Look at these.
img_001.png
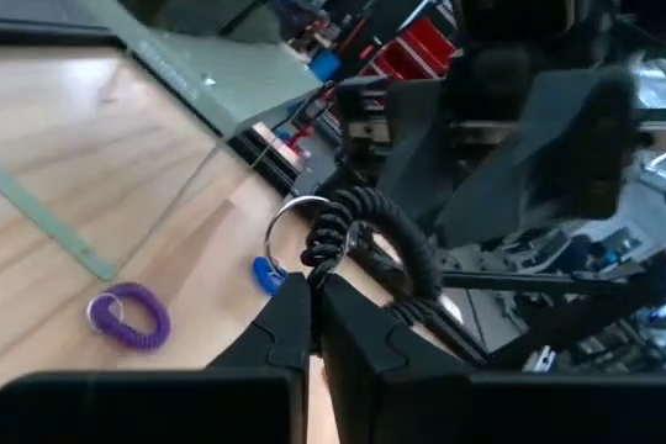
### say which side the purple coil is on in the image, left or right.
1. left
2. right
1

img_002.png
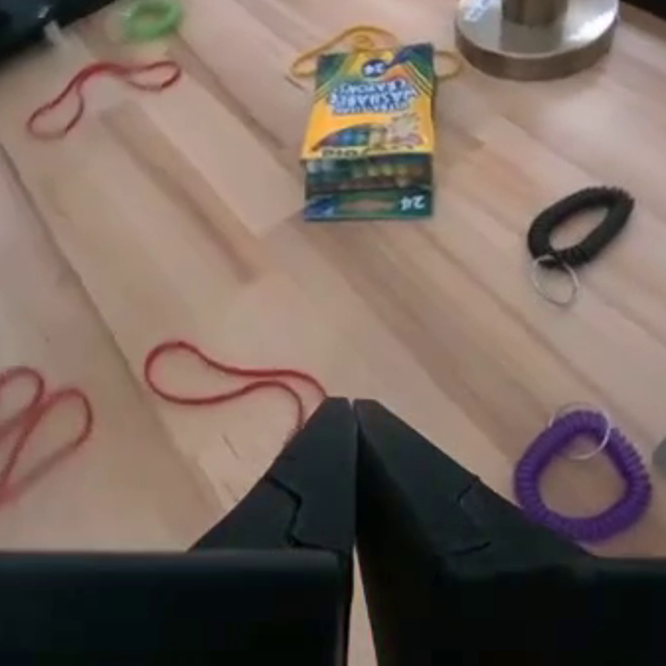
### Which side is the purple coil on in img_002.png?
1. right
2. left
1

